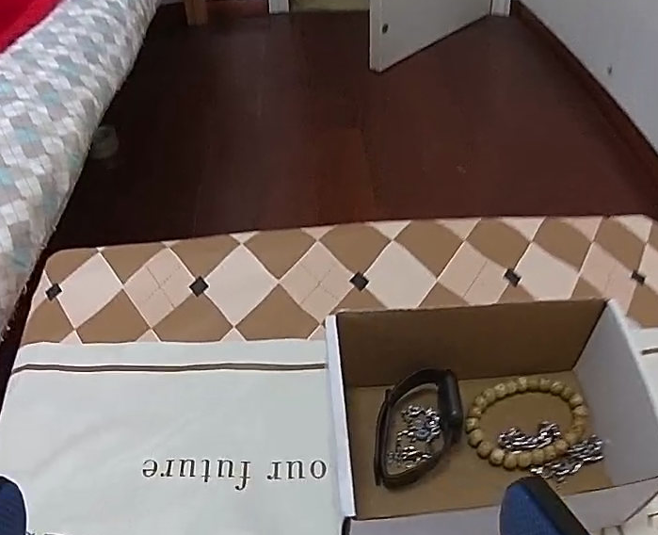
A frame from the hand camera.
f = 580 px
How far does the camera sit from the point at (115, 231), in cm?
118.2 centimetres
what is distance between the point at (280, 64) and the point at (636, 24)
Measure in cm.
107.7 centimetres
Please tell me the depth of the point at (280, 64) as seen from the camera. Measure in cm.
174.7 centimetres
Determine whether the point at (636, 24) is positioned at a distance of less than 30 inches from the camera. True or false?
false
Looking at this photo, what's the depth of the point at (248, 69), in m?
1.732 metres
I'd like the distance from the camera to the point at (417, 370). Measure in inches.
14.4 inches
